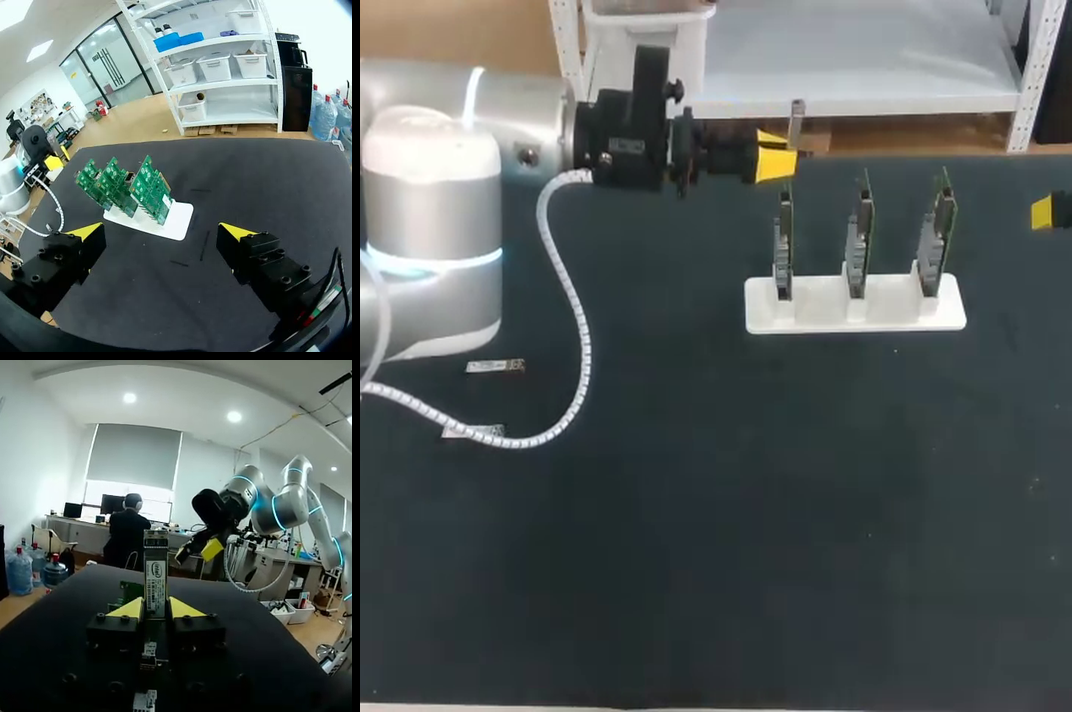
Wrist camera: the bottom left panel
* **camera proximity point (x=220, y=466) vs the optical module @ (x=155, y=572):** the optical module @ (x=155, y=572)
* **point (x=271, y=442) distance from viewpoint:** 8.0 feet
* **range the optical module @ (x=155, y=572) to point (x=289, y=459):** 12.6 feet
* **depth at point (x=118, y=437):** 9.3 feet
* **dist point (x=127, y=488) to point (x=118, y=437):** 3.4 feet
* **Euclidean point (x=220, y=466)–point (x=291, y=436):** 4.8 feet
* **point (x=291, y=436) or point (x=289, y=459) in front:** point (x=291, y=436)
